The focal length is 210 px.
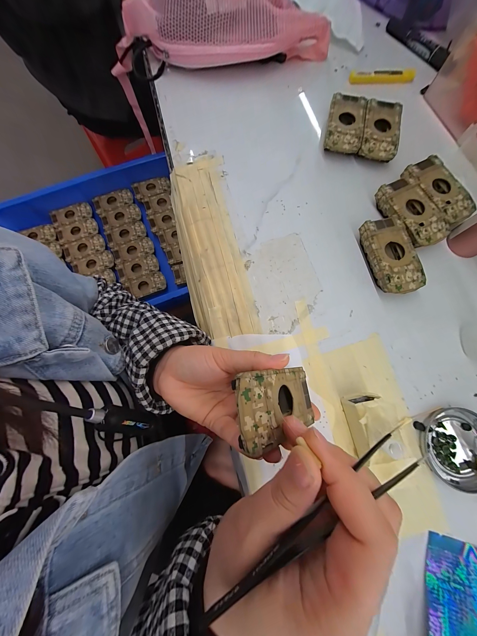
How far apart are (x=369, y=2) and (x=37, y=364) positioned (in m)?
0.757

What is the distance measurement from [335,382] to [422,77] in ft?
1.749

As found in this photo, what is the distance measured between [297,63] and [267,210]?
300 mm

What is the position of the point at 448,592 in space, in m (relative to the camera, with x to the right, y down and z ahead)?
(0.200, 0.262, 0.203)

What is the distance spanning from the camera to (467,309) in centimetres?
25.9

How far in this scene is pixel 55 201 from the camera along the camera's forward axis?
0.530 meters

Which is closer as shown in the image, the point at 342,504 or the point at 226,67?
the point at 342,504

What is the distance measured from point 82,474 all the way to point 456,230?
0.476 metres

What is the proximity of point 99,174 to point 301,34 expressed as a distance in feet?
1.586

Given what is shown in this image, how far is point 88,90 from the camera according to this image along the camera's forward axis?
519 millimetres

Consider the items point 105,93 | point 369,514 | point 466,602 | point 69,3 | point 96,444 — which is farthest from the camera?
point 105,93

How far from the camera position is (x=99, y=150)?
86.0 centimetres

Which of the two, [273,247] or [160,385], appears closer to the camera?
[160,385]

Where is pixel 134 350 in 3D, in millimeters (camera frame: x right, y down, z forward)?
(-99, 30, 202)

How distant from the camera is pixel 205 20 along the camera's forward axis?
340 mm

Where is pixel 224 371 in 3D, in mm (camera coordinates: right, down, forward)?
(-12, 46, 184)

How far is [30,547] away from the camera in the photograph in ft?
0.352

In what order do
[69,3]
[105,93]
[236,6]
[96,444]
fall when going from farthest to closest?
[105,93] → [69,3] → [236,6] → [96,444]

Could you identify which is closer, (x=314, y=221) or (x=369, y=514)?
(x=369, y=514)

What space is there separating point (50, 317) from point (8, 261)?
0.046 metres

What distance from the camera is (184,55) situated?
0.339 meters

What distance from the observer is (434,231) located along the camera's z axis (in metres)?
0.267

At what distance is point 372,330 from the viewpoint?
0.261 m
